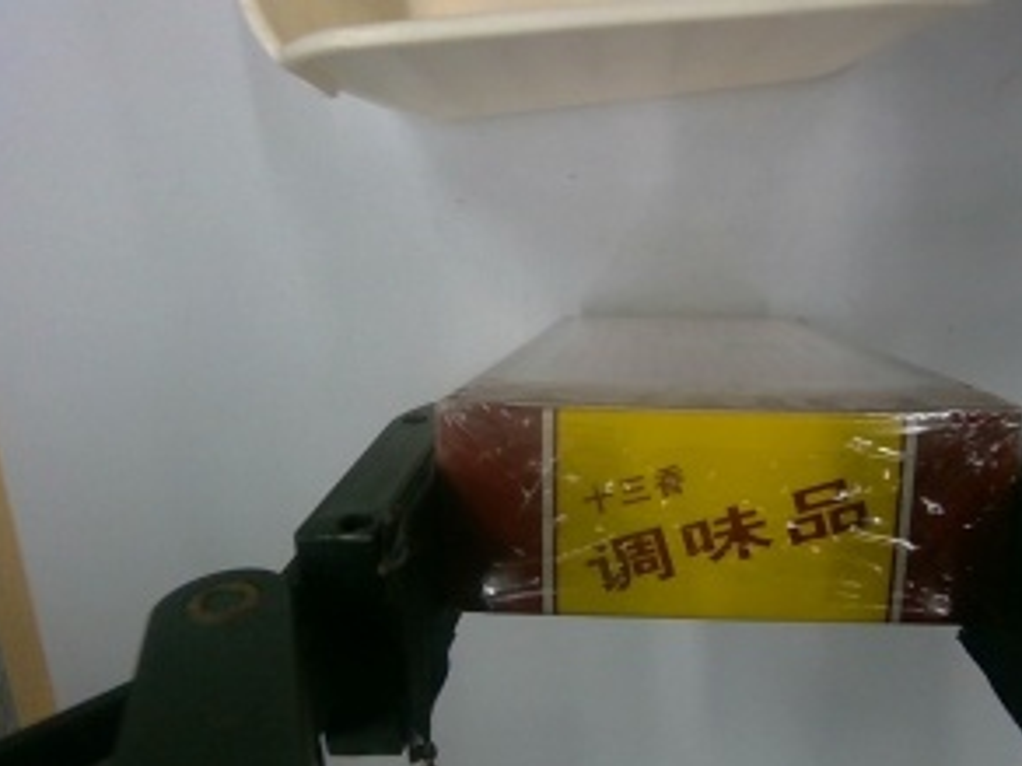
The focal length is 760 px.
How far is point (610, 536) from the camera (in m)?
0.077
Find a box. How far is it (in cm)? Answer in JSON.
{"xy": [701, 466], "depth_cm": 7.5}
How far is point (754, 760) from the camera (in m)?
0.233
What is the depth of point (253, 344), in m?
0.210
